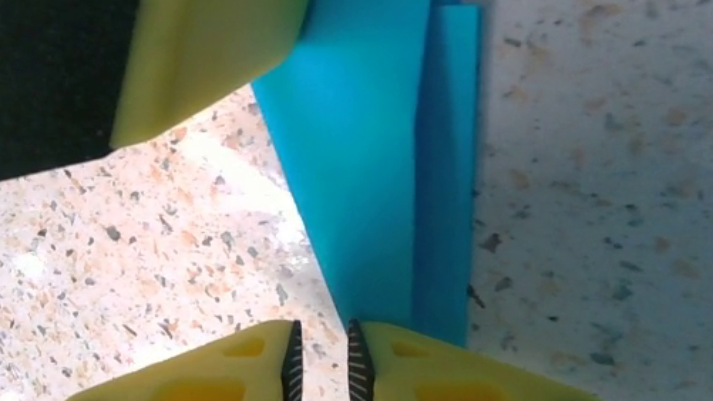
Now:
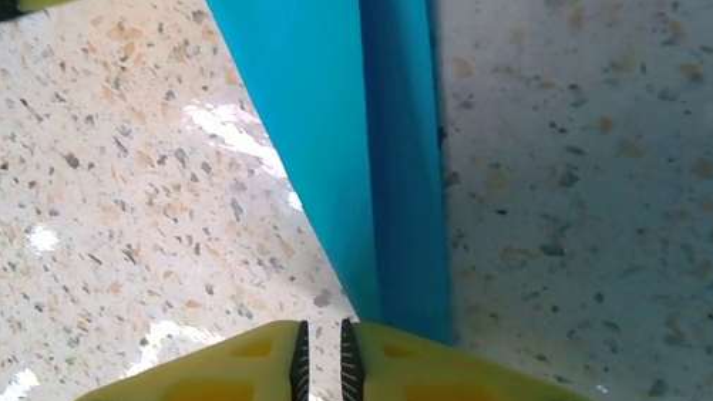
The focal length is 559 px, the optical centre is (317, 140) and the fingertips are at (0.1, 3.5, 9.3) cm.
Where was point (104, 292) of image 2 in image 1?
[137, 363]
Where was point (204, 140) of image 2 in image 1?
[252, 225]
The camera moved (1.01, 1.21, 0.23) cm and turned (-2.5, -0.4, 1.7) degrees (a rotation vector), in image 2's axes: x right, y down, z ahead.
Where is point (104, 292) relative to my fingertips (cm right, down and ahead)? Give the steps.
Match in image 1: (137, 363)
Lens distortion: small
Without the rotation = (137, 363) rotated by (2.5, 0.4, -1.7) degrees = (150, 340)
Disparity in y = 340 - 292 = 48 px
Pixels from centre = 340 - 140 = 200 px
Depth = (focal length × move down - pixels from centre × move ahead) / disparity = (559 × 1.21 - 200 × 0.23) / 48 = (676.39 - 46) / 48 = 630.39 / 48 = 13.1 cm
Right of the camera = (x - centre x) × depth / focal length = (104 - 317) × 13.1 / 559 = -5.0 cm
Down from the camera = (y - centre y) × depth / focal length = (292 - 140) × 13.1 / 559 = 3.6 cm
From the fingertips = (right, down, depth) - fingertips = (-5.0, 3.6, 13.1) - (0.1, 3.5, 9.3) = (-5.1, 0.1, 3.8) cm
Between the fingers? no
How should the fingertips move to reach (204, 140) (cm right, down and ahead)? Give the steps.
Match in image 1: (252, 225)
Lens distortion: small
Without the rotation = (252, 225) rotated by (2.5, 0.4, -1.7) degrees = (258, 202)
Disparity in y = 202 - 140 = 62 px
Pixels from centre = 202 - 140 = 62 px
Depth = (focal length × move down - pixels from centre × move ahead) / disparity = (559 × 1.21 - 62 × 0.23) / 62 = (676.39 - 14.26) / 62 = 662.13 / 62 = 10.7 cm
Right of the camera = (x - centre x) × depth / focal length = (204 - 317) × 10.7 / 559 = -2.2 cm
Down from the camera = (y - centre y) × depth / focal length = (140 - 140) × 10.7 / 559 = 0.0 cm
From the fingertips = (right, down, depth) - fingertips = (-2.2, 0.0, 10.7) - (0.1, 3.5, 9.3) = (-2.3, -3.5, 1.4) cm
Between the fingers? no
